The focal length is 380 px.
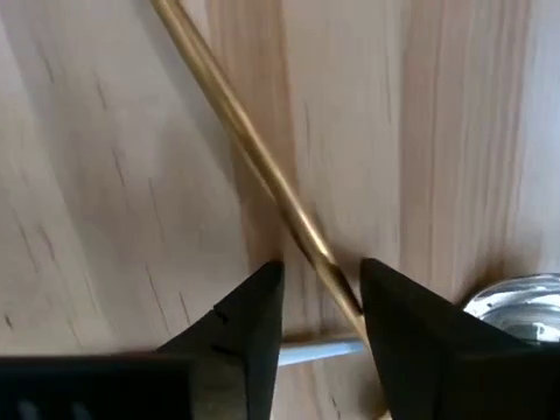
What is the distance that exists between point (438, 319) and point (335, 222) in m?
0.038

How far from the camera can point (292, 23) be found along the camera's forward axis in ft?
0.267

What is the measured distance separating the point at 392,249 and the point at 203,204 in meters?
0.052

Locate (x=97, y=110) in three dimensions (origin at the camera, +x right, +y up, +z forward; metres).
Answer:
(-0.041, 0.022, 0.085)

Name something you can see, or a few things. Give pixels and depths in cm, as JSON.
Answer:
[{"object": "silver bowl", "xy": [541, 306], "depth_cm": 10.2}, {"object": "gold spoon handle", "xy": [244, 152], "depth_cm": 9.0}]

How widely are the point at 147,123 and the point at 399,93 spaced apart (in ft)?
0.193

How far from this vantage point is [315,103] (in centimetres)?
8.8

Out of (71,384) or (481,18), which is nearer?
(71,384)

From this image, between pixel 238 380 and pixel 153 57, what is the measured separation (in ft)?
0.221

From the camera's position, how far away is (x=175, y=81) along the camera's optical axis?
84 mm

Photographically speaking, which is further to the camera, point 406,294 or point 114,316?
point 114,316

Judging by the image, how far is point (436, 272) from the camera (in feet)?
0.355

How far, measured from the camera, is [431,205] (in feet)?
0.328

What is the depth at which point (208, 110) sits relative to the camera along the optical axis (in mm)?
87

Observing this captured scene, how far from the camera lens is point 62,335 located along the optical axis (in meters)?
0.107

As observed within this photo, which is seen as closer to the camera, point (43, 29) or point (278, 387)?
point (43, 29)

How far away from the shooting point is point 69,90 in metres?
0.083

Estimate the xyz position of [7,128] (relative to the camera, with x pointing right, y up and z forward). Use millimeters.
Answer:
(-61, 18, 85)
